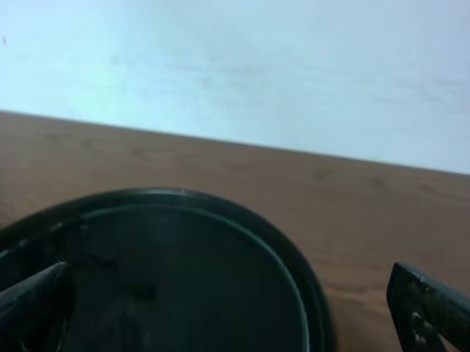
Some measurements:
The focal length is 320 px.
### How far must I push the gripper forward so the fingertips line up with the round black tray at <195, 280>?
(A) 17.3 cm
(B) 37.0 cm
(A)

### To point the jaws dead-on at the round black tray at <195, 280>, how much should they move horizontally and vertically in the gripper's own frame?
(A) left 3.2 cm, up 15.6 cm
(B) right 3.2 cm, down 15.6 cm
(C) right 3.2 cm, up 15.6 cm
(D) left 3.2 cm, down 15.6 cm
(D)

